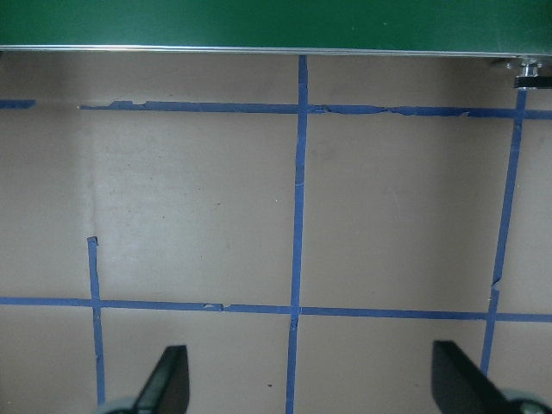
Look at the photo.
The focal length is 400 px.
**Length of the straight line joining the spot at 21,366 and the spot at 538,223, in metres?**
My estimate is 0.667 metres.

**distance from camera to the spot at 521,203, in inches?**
Maybe 18.1 inches.

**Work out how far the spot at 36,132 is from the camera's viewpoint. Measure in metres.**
Somewhere near 0.459 metres.

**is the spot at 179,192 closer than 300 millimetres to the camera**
No.

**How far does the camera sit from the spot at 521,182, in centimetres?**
About 45.4 centimetres.

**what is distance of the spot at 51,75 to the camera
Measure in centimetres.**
44.7 centimetres from the camera.

